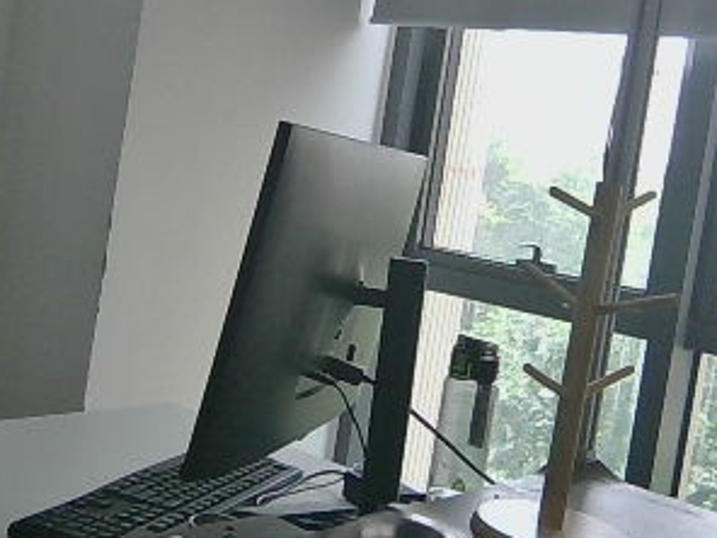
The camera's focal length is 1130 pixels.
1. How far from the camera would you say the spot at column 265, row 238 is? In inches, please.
~41.9 in.
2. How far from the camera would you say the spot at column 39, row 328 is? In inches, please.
~91.8 in.
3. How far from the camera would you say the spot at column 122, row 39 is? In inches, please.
~87.8 in.
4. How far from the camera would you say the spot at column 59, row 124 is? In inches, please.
~91.1 in.
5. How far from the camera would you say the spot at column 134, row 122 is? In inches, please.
~88.4 in.
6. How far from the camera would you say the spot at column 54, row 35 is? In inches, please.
~91.6 in.
